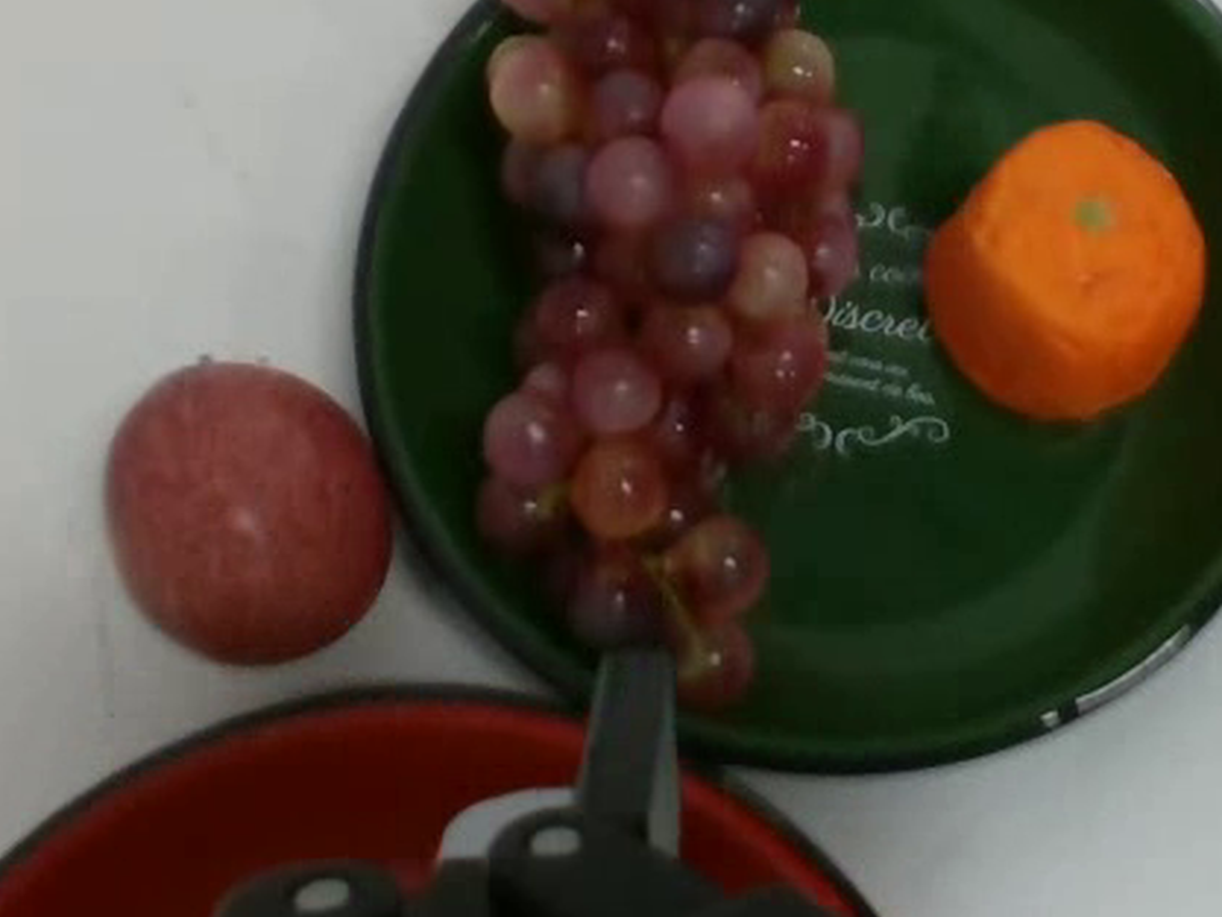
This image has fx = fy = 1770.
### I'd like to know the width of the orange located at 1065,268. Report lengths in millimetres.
60 millimetres or so.

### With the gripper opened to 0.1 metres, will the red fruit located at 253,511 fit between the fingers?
yes

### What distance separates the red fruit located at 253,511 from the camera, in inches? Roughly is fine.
Approximately 15 inches.

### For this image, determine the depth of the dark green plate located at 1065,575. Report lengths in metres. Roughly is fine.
It's roughly 0.41 metres from the lens.

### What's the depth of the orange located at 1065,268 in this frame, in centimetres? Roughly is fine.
Its depth is about 38 centimetres.

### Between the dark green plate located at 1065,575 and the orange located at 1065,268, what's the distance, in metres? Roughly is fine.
Estimated: 0.07 metres.

